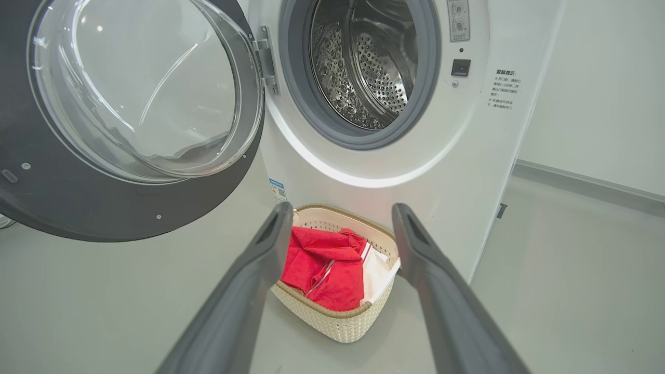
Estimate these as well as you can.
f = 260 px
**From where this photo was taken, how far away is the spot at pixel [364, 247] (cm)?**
58.4 cm.

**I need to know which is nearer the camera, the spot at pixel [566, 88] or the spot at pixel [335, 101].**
The spot at pixel [335, 101].

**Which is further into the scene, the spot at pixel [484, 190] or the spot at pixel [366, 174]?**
The spot at pixel [366, 174].

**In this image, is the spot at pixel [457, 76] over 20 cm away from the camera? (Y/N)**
Y.

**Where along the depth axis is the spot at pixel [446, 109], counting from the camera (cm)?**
38.4 cm.

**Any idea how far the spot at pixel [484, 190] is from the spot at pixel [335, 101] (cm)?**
35.3 cm.

